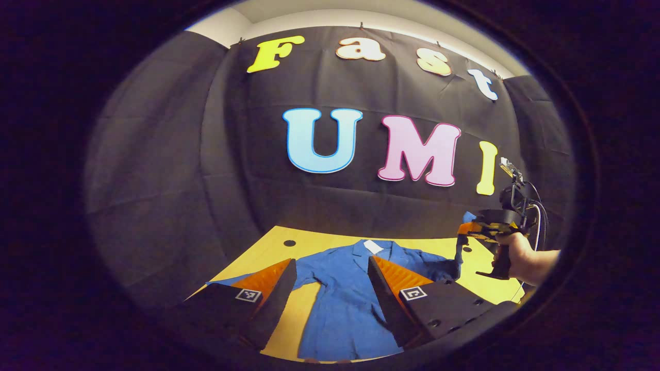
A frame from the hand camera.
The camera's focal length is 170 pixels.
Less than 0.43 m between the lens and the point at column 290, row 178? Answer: No.
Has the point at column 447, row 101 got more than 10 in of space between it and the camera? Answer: Yes.
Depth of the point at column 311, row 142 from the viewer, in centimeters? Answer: 62.8 cm.
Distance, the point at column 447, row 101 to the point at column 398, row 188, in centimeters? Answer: 54.4 cm.
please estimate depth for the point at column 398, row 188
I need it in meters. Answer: 0.652 m.
